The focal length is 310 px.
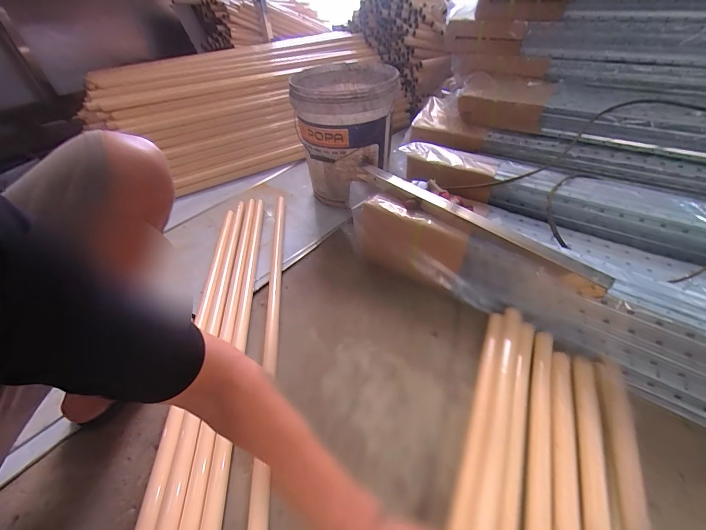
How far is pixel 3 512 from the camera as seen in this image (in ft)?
1.514

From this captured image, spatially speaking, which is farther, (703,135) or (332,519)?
(703,135)

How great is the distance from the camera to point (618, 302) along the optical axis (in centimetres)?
49.3

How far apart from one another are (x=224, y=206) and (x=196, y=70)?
1.967ft

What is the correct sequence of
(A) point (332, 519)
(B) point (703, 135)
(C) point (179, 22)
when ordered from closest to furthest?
1. (A) point (332, 519)
2. (B) point (703, 135)
3. (C) point (179, 22)

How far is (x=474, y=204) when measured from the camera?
0.804 m

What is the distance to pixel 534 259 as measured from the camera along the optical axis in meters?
0.550

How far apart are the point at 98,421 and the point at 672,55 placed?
4.888 ft

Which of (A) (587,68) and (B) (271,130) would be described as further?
(B) (271,130)

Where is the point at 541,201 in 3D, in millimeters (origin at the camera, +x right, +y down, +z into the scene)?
(459, -156, 763)

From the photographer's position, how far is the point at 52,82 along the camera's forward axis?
1481 mm

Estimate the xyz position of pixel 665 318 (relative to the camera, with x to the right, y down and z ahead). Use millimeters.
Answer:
(467, 80, 467)

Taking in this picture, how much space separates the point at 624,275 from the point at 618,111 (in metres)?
0.519

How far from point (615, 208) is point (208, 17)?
198.4 cm

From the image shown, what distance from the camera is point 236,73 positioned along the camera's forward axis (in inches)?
46.04

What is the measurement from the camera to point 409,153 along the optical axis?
0.915 metres

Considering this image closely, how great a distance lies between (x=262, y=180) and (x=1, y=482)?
95.7 cm

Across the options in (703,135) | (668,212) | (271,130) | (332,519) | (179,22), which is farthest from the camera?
(179,22)

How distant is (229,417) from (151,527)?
0.297 meters

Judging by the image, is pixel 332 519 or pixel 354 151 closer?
pixel 332 519

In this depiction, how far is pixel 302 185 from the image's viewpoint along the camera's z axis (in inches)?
43.22

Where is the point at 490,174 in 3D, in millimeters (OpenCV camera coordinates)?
(353, -231, 801)

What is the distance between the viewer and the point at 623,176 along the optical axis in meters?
0.836
